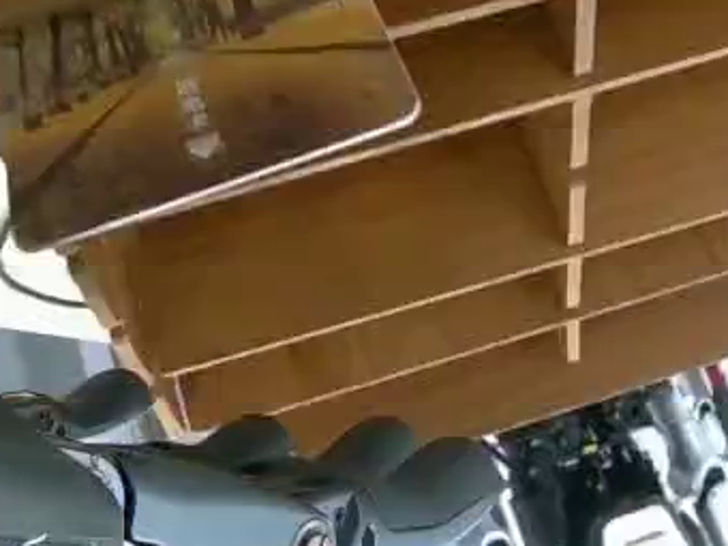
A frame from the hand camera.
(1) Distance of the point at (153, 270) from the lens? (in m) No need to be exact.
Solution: It's about 0.22 metres away.
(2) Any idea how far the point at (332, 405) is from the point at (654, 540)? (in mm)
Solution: Estimated: 1887 millimetres.
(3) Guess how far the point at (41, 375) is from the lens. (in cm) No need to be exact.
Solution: The camera is 145 centimetres from the point at (41, 375).
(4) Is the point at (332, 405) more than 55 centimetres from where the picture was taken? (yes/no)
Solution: no
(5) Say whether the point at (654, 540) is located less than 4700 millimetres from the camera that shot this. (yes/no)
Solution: yes
